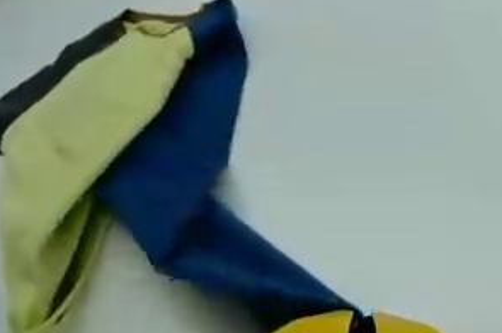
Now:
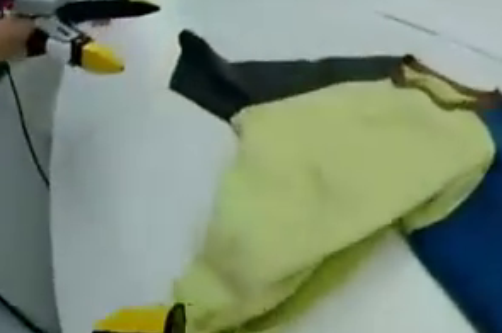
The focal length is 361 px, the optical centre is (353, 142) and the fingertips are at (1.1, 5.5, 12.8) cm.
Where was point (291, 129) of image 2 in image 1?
[38, 126]
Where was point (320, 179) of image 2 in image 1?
[62, 152]
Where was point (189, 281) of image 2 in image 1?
[11, 298]
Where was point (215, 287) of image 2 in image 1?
[23, 287]
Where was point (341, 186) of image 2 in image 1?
[76, 149]
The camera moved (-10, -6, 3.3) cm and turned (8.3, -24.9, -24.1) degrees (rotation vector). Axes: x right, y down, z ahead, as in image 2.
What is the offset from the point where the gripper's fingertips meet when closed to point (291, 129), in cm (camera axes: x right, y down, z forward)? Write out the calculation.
In image 1: (38, 126)
Lens distortion: too large to triangulate
Depth: about 35.3 cm
Right of the camera = (x - centre x) * depth / focal length = (291 - 353) * 35.3 / 361 = -6.1 cm
Down from the camera = (y - centre y) * depth / focal length = (129 - 142) * 35.3 / 361 = -1.3 cm
Offset = (right, down, depth) - fingertips = (-6.1, -1.3, 35.3) - (1.1, 5.5, 12.8) = (-7.2, -6.8, 22.5) cm
Would the fingertips close on that exact spot? no
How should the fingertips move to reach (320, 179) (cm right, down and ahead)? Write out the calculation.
In image 1: (62, 152)
Lens distortion: too large to triangulate
Depth: about 27.2 cm
Right of the camera = (x - centre x) * depth / focal length = (320 - 353) * 27.2 / 361 = -2.5 cm
Down from the camera = (y - centre y) * depth / focal length = (179 - 142) * 27.2 / 361 = 2.8 cm
Offset = (right, down, depth) - fingertips = (-2.5, 2.8, 27.2) - (1.1, 5.5, 12.8) = (-3.6, -2.7, 14.4) cm
Would the fingertips close on that exact spot? no
